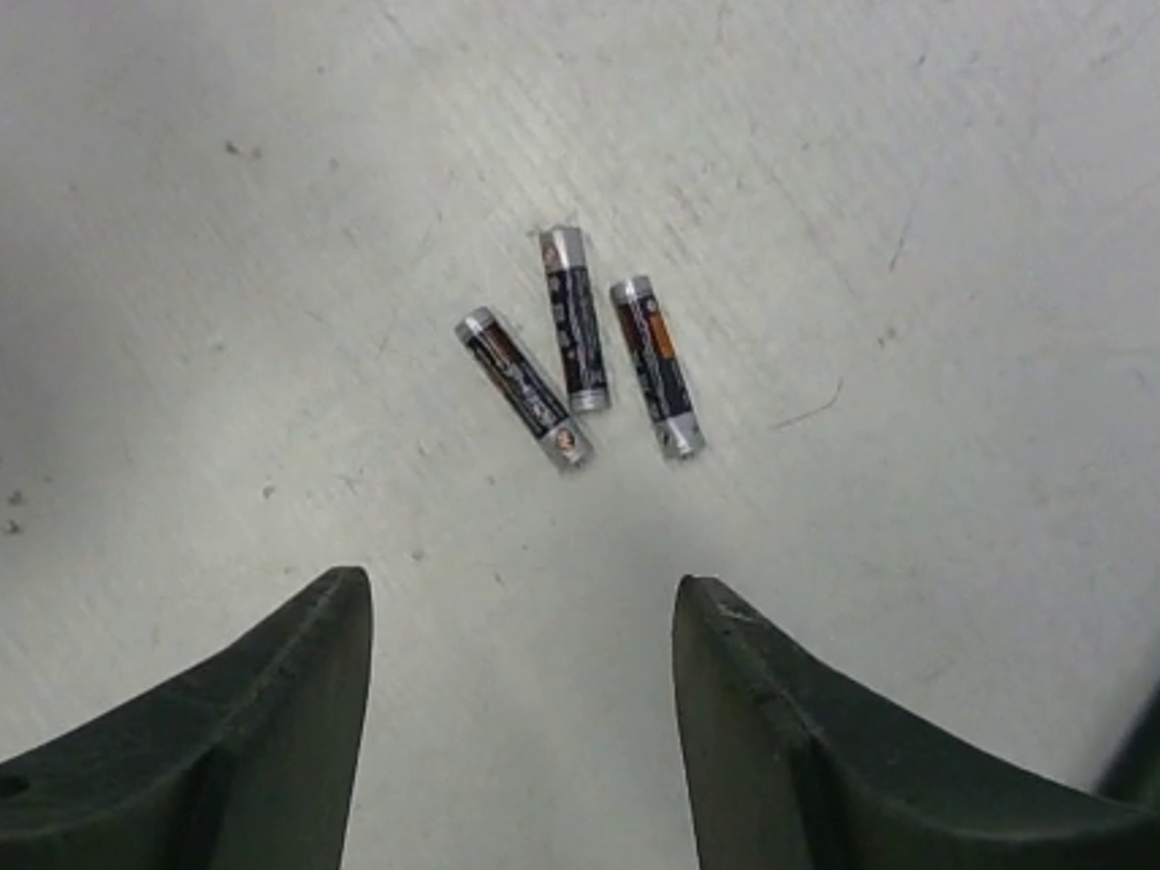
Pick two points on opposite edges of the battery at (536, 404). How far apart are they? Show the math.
True span ≈ 4.3 cm
Edge pixels: (469, 314), (581, 464)
Span in the image = √((581 - 469)² + (464 - 314)²) = 187 px
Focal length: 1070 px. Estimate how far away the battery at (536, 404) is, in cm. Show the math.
Depth = focal length · true span / span in the image = 1070 · 4.3 / 187 = 24.6 cm
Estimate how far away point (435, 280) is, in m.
0.255
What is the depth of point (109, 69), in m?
0.259
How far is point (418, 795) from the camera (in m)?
0.258
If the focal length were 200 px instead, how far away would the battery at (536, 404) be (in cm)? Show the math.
Depth = focal length · true span / span in the image = 200 · 4.3 / 187 = 4.6 cm
